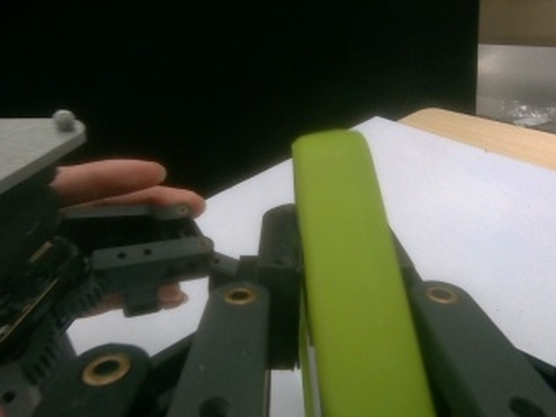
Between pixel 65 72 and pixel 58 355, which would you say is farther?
pixel 65 72

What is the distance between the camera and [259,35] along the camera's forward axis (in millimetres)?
883

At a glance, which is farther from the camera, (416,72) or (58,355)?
(416,72)

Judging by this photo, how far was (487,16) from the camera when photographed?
1.631m

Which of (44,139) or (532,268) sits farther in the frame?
(532,268)

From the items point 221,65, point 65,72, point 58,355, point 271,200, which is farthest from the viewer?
point 221,65

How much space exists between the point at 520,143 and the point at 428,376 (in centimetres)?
46.6

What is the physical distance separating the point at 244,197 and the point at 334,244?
40.5cm

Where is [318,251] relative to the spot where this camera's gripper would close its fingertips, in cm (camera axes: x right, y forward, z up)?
(-0.3, -3.3, -0.2)

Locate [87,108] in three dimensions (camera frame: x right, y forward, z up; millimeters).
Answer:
(-363, 726, 191)

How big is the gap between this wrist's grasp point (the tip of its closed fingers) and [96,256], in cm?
9.2

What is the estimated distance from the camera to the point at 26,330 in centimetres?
12.7

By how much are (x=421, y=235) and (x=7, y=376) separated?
302mm

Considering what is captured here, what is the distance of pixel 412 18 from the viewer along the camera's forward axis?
1.102 m

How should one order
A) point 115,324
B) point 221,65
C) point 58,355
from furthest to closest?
1. point 221,65
2. point 115,324
3. point 58,355

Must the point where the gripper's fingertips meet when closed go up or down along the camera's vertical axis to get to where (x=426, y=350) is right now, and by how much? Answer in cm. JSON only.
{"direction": "down", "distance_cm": 1.8}

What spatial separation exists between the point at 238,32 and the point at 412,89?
24.16 inches

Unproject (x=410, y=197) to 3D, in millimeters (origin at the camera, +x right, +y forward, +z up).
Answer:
(135, 382, 12)

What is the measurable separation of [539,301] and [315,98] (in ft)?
2.782

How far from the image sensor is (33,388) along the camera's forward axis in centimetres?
11.7

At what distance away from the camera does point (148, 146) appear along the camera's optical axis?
31.92 inches

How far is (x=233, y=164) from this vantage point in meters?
0.934

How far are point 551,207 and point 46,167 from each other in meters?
0.361

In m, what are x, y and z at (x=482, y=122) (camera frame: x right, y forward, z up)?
(0.277, 0.504, 0.117)

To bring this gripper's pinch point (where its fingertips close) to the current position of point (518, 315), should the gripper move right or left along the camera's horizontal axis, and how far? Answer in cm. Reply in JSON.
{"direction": "right", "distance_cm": 14.7}

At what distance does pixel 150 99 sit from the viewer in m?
0.784

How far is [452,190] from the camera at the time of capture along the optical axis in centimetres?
37.1
